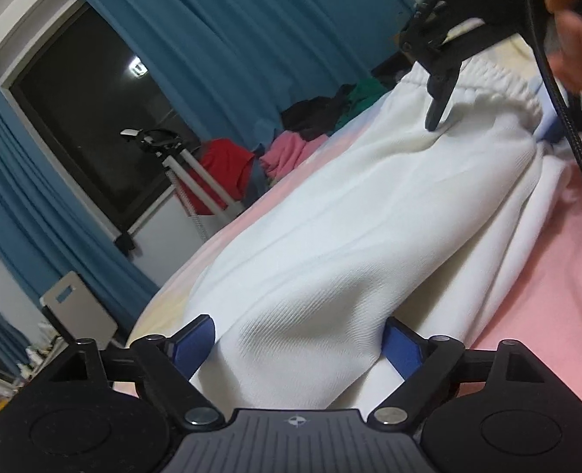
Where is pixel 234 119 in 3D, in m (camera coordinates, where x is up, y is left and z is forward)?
(0.661, 0.320, 1.712)

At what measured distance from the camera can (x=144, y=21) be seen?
4.792 ft

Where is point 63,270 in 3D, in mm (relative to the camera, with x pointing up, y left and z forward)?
(-215, 1470, 1692)

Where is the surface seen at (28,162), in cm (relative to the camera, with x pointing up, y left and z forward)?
(46.2, 163.9, 146.4)

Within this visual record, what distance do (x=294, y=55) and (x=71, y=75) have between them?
58.41 inches

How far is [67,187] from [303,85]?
155.9 centimetres

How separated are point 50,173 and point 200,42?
120.3 cm

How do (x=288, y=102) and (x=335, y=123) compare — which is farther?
(x=288, y=102)

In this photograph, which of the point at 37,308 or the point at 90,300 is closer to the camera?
the point at 90,300

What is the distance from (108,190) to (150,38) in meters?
0.996

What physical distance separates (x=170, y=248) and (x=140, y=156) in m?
0.619

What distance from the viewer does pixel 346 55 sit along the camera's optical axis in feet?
5.620

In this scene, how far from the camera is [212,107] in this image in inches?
66.21

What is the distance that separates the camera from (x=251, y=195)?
5.504ft

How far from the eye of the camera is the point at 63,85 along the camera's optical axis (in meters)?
1.577

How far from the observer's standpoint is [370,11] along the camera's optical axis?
164.0cm

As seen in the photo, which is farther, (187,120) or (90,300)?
(187,120)

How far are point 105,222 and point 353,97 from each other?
165.3 centimetres

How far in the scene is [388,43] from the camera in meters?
1.716

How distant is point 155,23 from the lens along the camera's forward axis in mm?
1462

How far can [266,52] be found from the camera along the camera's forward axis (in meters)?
1.678
